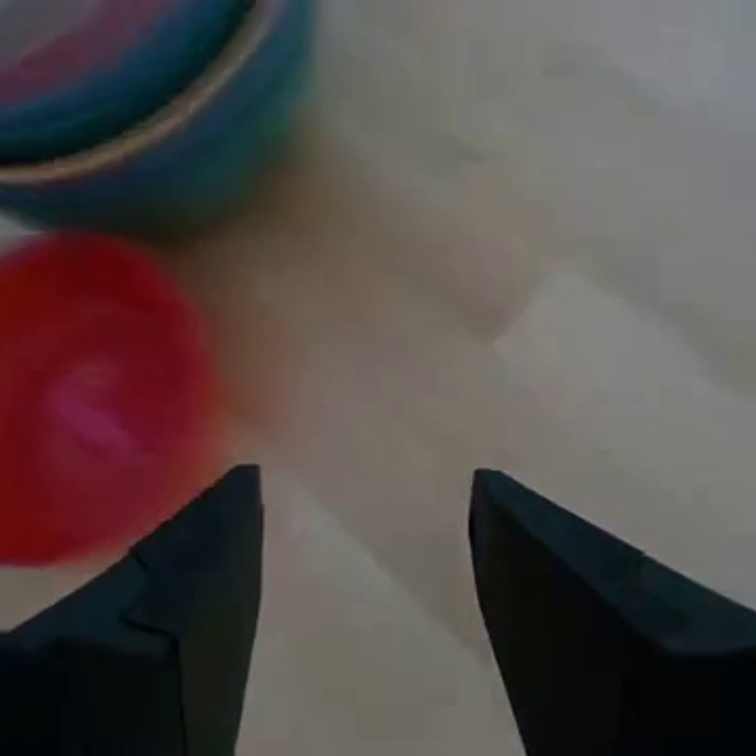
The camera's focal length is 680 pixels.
Prompt: Distance between end-effector fingertips and the blue bowl located at (64, 122) in mm? Return JSON.
Response: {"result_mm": 150}

Prompt: Please report the left/right offset of the red bowl located at (59, 418) from the gripper. [mm] Return JSON. Use signs: + is right.
Response: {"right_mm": -108}

Prompt: Along the viewing direction, how far away is the red bowl located at (59, 418) in mm? Return JSON.
Response: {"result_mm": 279}

Prompt: Question for the scene: gripper goes 60 mm ahead in its facing direction — is the pink bowl located at (101, 38) still beyond it? Return JSON.
Response: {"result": true}

